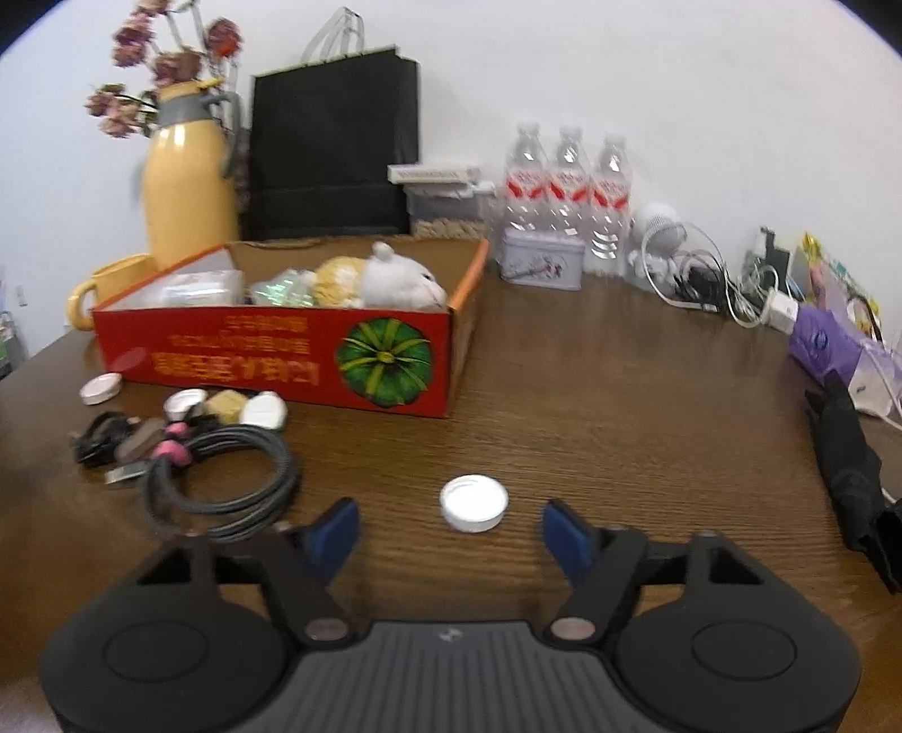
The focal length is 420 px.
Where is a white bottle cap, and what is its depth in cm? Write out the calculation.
Pixel: (474, 502)
Opposite edges: (440, 503), (507, 503)
Apparent span = 507 - 440 = 67 px
Real span ≈ 3.1 cm
Distance = focal length · real span / apparent span = 420 · 3.1 / 67 = 19.4 cm
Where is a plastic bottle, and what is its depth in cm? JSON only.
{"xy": [609, 215], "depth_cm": 52.5}
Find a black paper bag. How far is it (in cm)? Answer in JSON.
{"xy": [330, 128], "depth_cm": 47.3}
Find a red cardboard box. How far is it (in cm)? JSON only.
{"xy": [343, 357], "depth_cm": 24.4}
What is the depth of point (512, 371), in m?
0.318
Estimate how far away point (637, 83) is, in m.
0.444
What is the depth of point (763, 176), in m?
0.463
